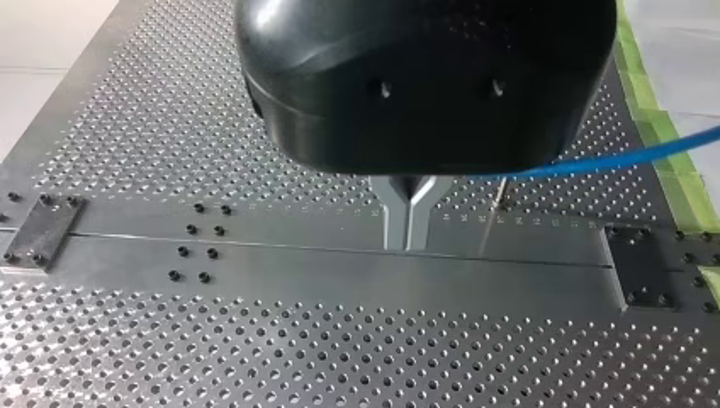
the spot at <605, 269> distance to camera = 53.5 cm
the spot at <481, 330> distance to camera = 48.8 cm
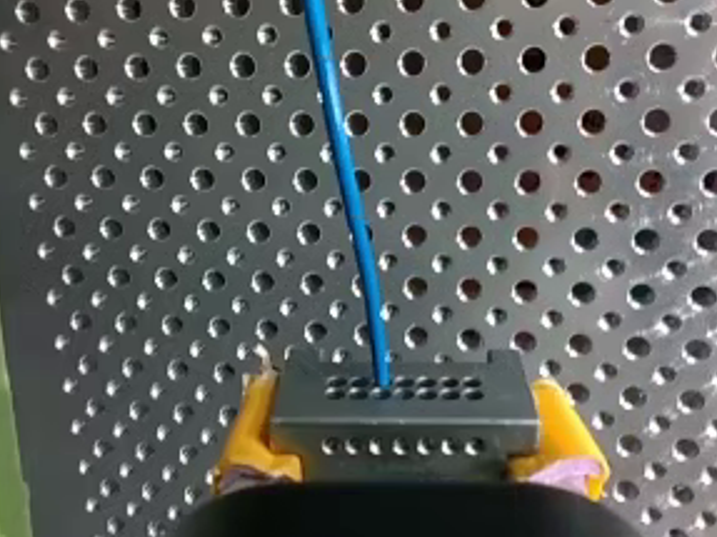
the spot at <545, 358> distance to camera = 27.6 cm
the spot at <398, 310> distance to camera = 28.7 cm
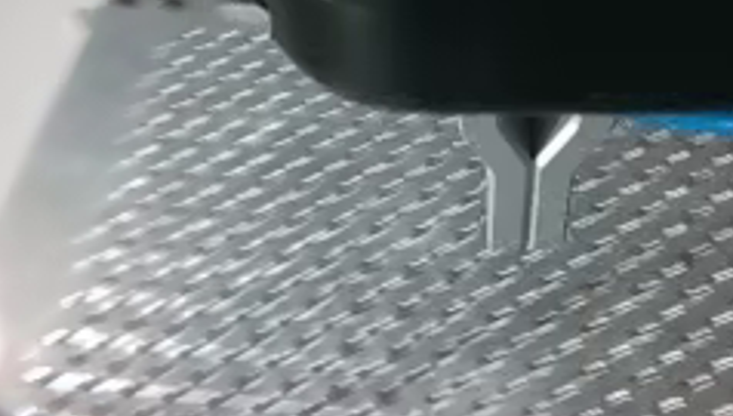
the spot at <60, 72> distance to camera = 57.1 cm
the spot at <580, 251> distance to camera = 40.0 cm
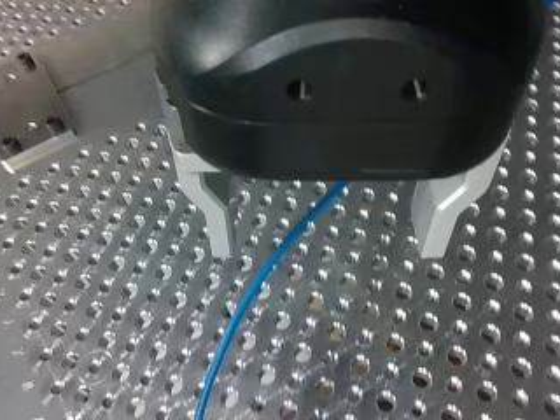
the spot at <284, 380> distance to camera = 24.9 cm
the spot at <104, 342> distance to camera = 27.1 cm
